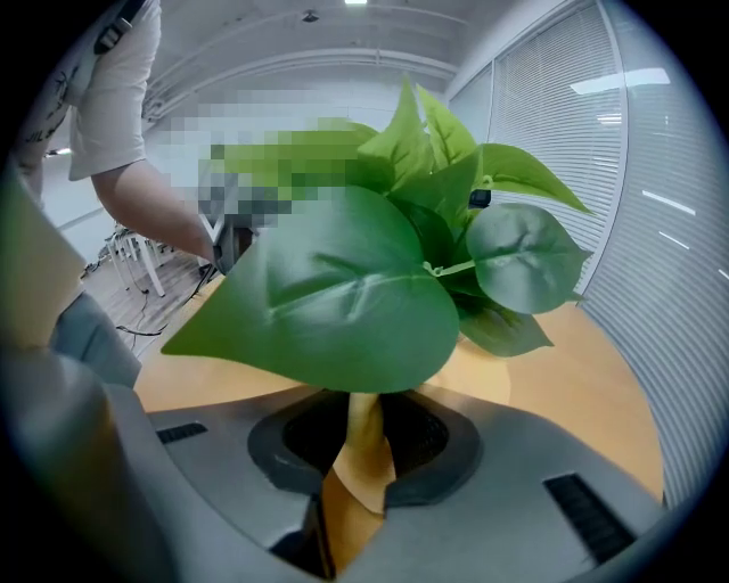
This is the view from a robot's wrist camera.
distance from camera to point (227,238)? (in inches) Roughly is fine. 5
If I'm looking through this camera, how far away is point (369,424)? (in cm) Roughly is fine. 9
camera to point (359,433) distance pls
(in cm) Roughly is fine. 8
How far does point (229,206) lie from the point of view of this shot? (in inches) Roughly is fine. 4
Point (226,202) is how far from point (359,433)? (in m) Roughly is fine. 0.19
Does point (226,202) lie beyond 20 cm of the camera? no
